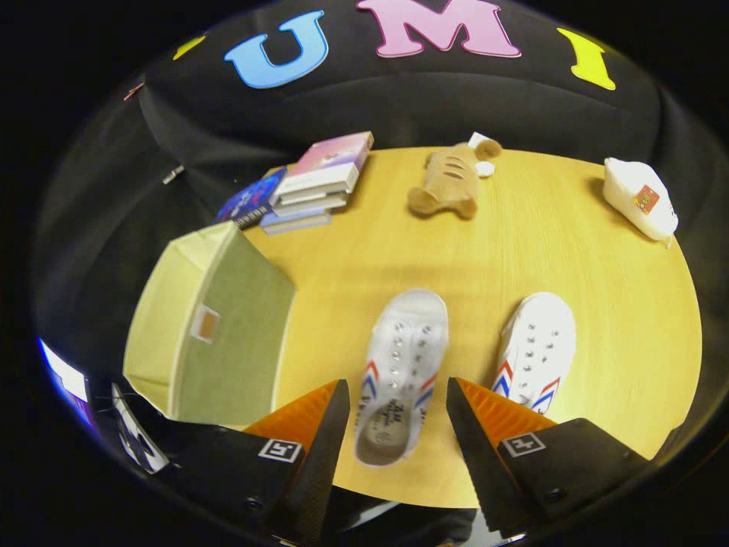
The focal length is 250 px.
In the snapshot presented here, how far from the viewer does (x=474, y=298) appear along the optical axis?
30.3 cm

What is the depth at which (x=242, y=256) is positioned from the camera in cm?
30.4

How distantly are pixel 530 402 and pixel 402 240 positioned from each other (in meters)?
0.33

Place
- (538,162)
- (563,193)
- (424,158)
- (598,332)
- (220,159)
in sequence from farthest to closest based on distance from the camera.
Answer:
(220,159), (424,158), (538,162), (563,193), (598,332)

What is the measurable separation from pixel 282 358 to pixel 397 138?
28.37 inches

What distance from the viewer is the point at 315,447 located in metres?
0.07

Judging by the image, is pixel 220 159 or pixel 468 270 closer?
pixel 468 270

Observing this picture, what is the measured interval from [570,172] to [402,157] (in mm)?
437

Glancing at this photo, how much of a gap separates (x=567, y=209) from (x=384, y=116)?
56.3cm

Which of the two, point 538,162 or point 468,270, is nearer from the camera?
point 468,270

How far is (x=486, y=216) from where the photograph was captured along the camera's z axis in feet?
1.25

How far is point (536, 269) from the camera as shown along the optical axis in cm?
29.1

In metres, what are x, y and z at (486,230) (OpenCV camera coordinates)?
(0.193, -0.082, 0.362)

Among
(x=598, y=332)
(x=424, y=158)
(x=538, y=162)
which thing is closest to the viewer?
(x=598, y=332)

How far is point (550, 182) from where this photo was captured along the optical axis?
37.9 cm

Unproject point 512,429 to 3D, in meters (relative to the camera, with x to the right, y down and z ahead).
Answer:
(0.058, 0.073, 0.068)

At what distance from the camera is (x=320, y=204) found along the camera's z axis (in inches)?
18.60

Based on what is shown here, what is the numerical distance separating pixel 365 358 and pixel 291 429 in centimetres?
23.4

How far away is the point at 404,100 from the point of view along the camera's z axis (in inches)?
20.41

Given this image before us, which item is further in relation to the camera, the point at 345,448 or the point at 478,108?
the point at 478,108

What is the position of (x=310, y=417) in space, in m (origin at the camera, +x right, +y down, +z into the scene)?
(-0.029, 0.077, 0.098)

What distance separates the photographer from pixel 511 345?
0.678ft

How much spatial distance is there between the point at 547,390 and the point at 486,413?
14.9 cm
